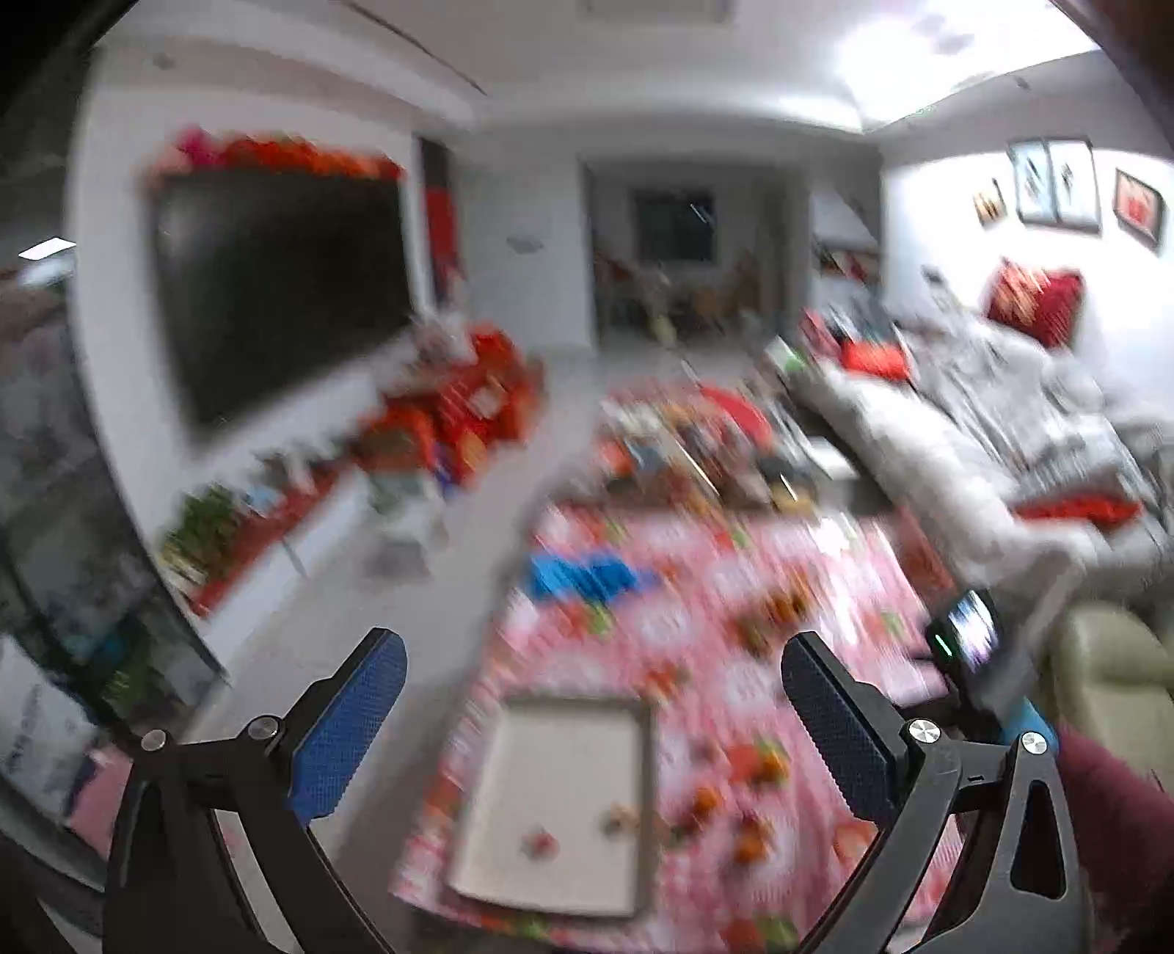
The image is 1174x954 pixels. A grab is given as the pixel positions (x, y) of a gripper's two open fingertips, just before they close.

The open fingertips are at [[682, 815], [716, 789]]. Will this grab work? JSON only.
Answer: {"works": true}

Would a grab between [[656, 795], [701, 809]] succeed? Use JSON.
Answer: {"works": false, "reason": "finger_hits_object"}

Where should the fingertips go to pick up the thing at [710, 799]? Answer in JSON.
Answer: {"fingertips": [[696, 784], [708, 823]]}

